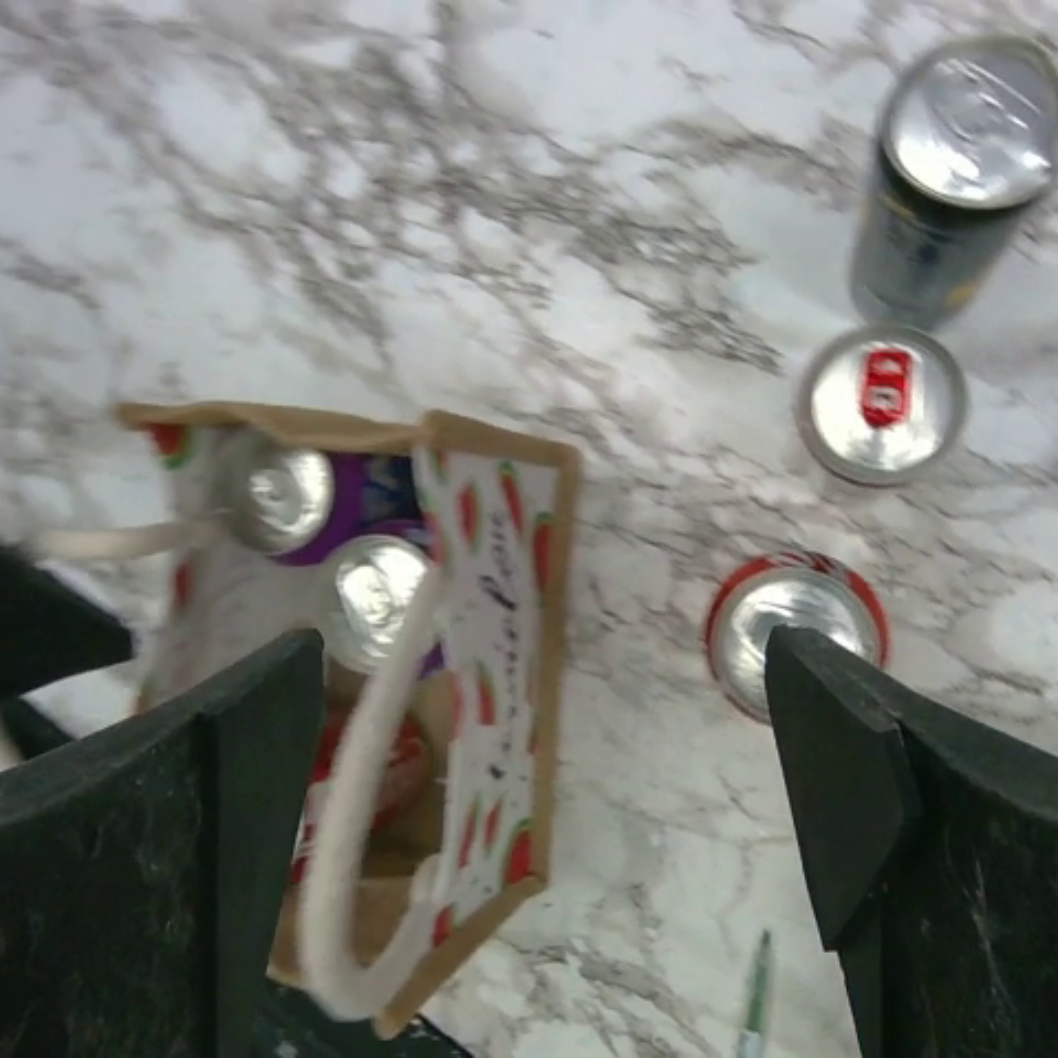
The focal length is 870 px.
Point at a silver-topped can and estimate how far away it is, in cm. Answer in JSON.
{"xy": [975, 120], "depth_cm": 25.4}
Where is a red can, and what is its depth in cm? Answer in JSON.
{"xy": [408, 770], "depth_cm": 42.5}
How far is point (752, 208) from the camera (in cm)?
41.4
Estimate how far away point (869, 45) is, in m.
0.402
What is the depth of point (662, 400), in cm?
42.4
